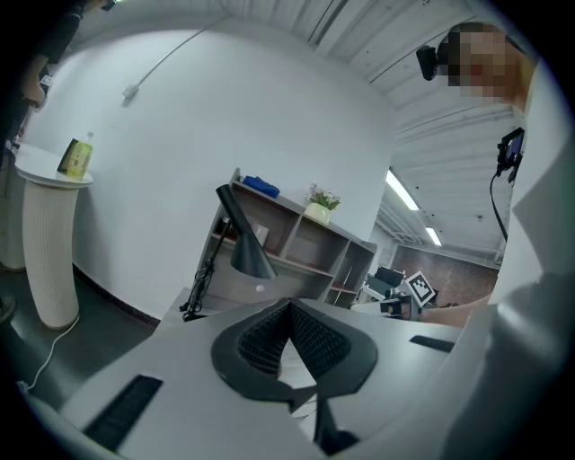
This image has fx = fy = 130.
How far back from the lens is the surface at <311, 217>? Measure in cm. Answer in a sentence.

The surface at <311, 217> sits about 58.9 centimeters away.

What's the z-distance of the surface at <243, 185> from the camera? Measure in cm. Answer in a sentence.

The camera is 48.6 centimeters from the surface at <243, 185>.

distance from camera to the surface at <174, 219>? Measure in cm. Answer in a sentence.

I'd estimate 54.5 centimeters.

